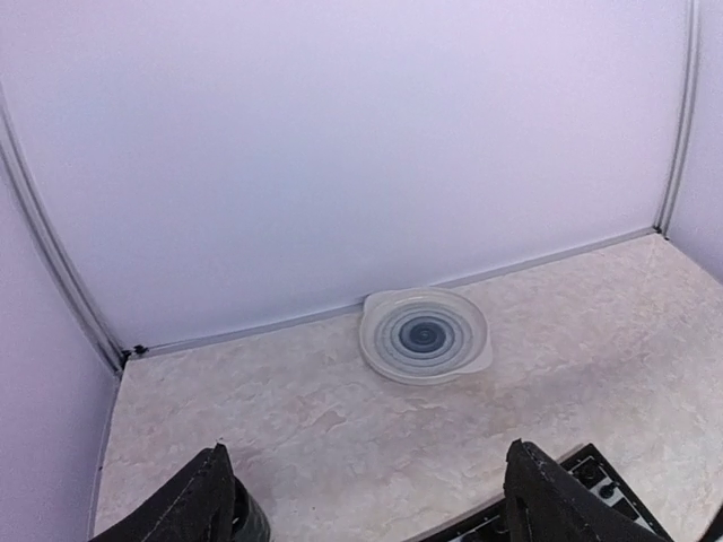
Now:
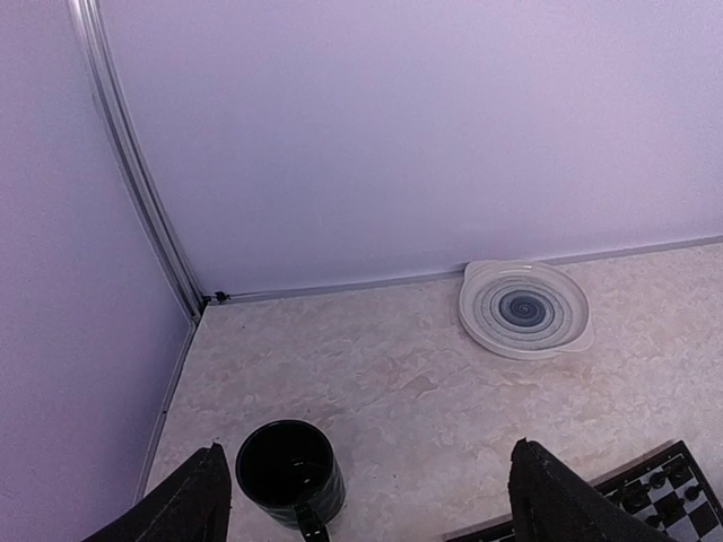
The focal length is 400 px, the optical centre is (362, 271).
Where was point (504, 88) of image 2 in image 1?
[385, 126]
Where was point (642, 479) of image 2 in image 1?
hidden
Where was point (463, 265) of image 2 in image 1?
[363, 298]
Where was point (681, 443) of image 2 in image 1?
[590, 445]
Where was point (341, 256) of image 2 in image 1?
[246, 302]
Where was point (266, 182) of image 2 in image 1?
[166, 238]
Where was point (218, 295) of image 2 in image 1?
[137, 348]
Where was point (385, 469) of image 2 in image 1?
[305, 502]
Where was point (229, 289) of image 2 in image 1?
[147, 342]
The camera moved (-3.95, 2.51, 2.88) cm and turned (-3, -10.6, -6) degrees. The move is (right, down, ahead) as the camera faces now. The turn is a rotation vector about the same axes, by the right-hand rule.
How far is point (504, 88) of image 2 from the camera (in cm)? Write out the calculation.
Same point in image 1: (385, 126)
Lens distortion: too large to triangulate
Estimated depth ≈ 47.2 cm
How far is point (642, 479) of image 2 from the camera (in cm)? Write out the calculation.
Same point in image 1: hidden, so can't triangulate
Estimated depth ≈ 29.3 cm
